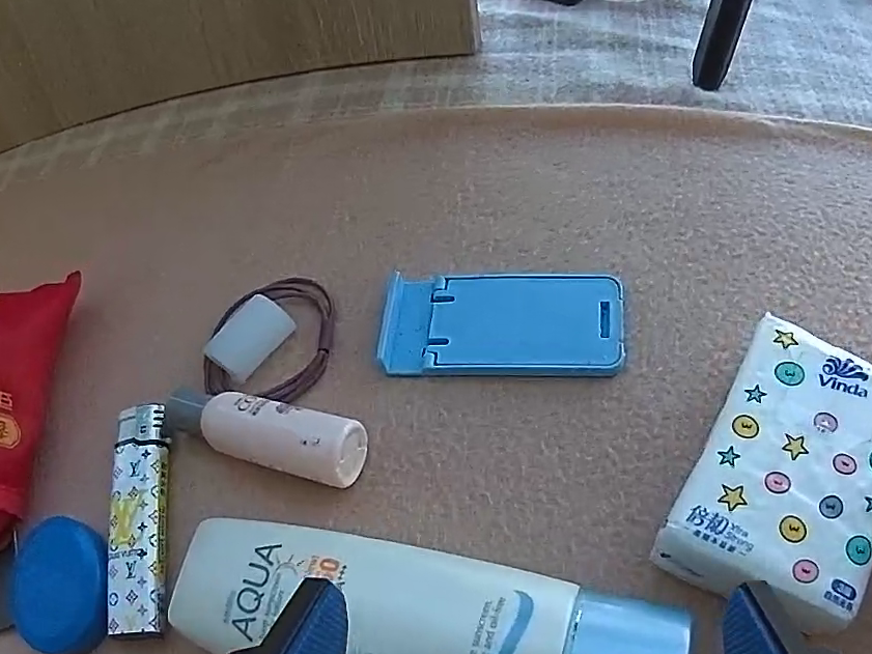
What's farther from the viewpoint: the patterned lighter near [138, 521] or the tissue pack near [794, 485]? patterned lighter
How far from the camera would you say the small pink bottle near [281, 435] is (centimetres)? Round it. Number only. 18
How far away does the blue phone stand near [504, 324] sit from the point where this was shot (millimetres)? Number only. 202
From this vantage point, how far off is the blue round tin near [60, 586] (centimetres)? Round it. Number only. 17
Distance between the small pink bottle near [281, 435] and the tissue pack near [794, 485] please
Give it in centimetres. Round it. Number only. 14
